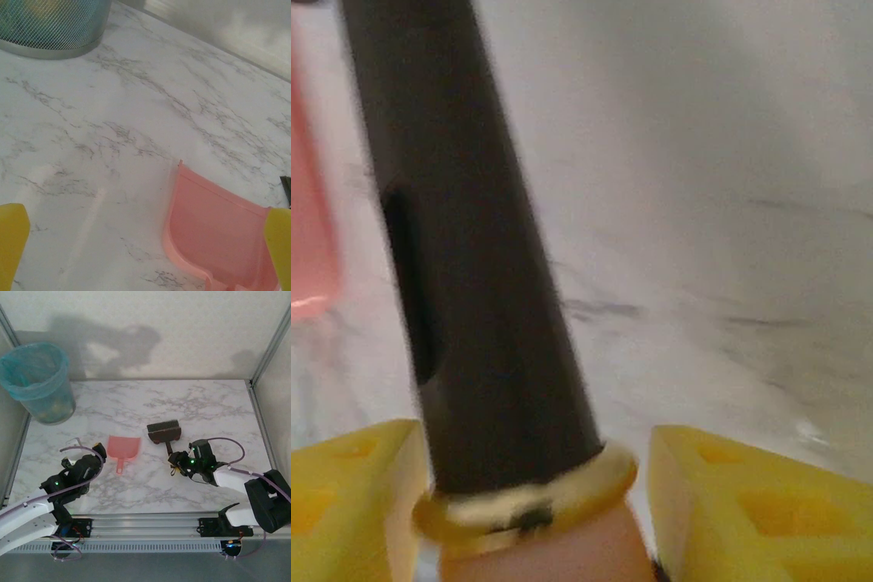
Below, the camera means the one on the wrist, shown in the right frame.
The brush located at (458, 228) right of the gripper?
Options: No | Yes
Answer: No
